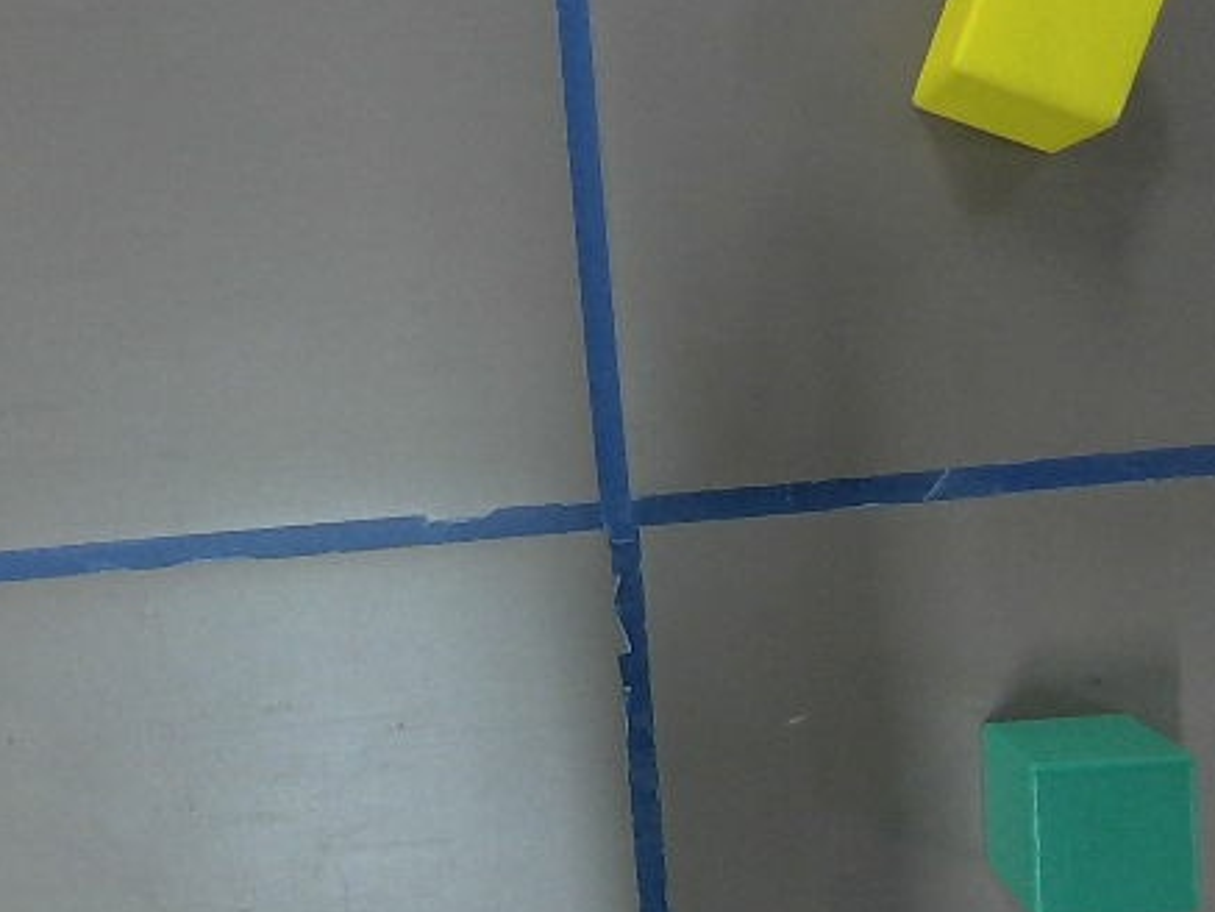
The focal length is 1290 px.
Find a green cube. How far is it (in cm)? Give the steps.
Location: (1099, 816)
Endpoints: (986, 823), (1197, 813)
Size in pixels = sqrt((1197 - 986)^2 + (823 - 813)^2) = 211 px
Actual size ≈ 6.3 cm
Distance from the camera = focal length * actual size / size in pixels = 1290 * 6.3 / 211 = 38.5 cm
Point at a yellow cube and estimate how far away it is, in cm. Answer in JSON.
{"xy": [1046, 20], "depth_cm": 35.2}
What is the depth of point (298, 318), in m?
0.411
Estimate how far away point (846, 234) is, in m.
0.407
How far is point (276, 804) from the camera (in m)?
0.429
